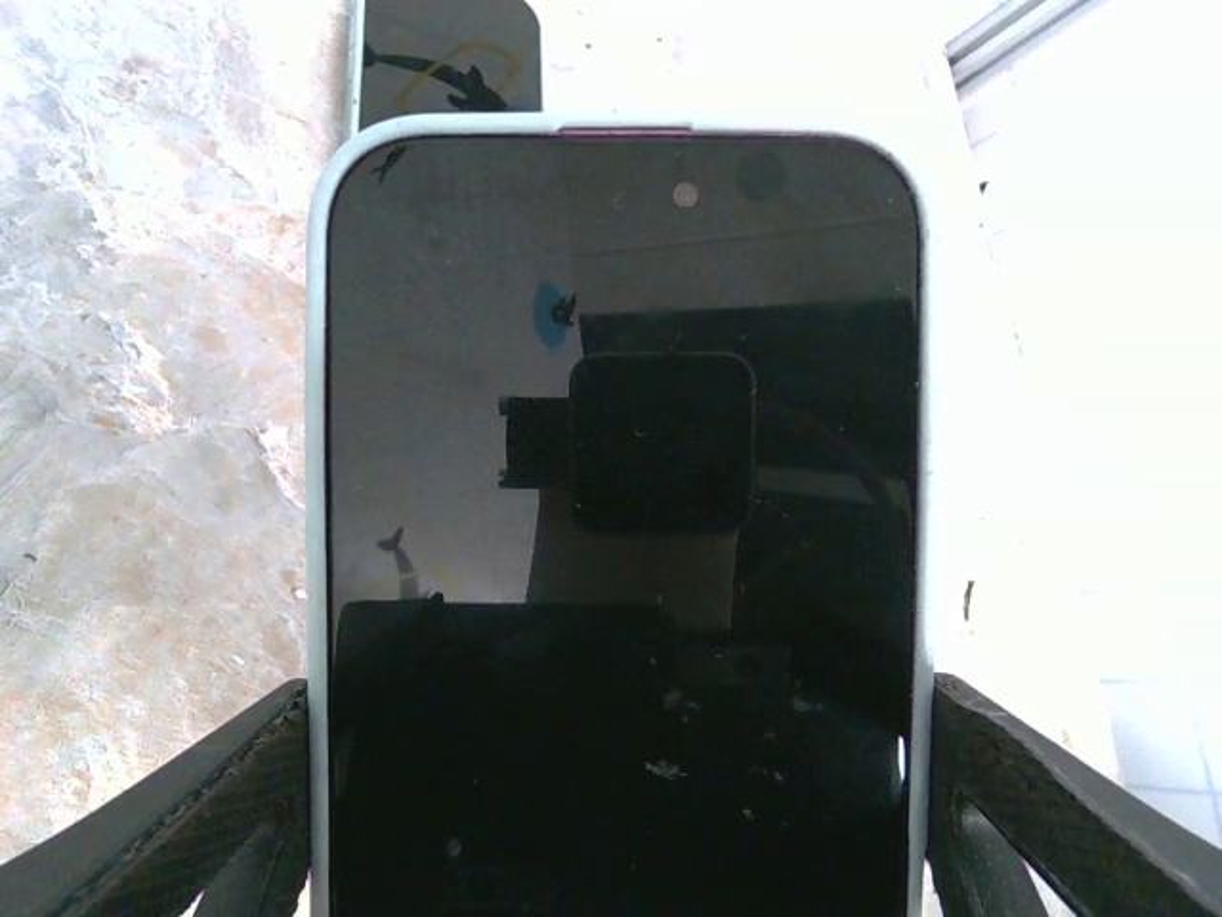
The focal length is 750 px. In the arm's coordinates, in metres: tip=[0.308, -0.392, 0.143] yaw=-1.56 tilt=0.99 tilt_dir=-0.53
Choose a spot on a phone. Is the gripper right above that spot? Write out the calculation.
Phone: pixel (621, 677)
Where the gripper would land: (619, 720)
Gap right in the image ~ -0.006 m
Gap up in the image ~ 0.005 m
Image right, in the arm's axes = (cos(yaw), sin(yaw)) = (cos(-1.56), sin(-1.56)) = (0.011, -1.000)
Image up, in the arm's axes = (-sin(yaw), cos(yaw)) = (1.000, 0.011)
Move = gap right * image right + gap up * image up = -0.006 * (0.011, -1.000) + 0.005 * (1.000, 0.011) = (0.005, 0.006) m
New position = tip + move = (0.308, -0.392) + (0.005, 0.006) = (0.313, -0.386) m
Distance to move = sqrt(0.005**2 + 0.006**2) = 0.008 m
Lined up (within 0.02 m)? 0.008 < 0.02, so yes
